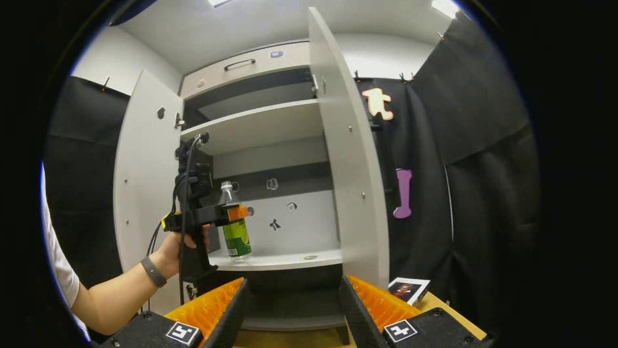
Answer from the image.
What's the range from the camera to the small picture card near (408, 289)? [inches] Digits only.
17.7
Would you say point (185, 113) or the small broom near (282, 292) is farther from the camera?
not in this picture
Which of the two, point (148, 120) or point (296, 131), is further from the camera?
point (296, 131)
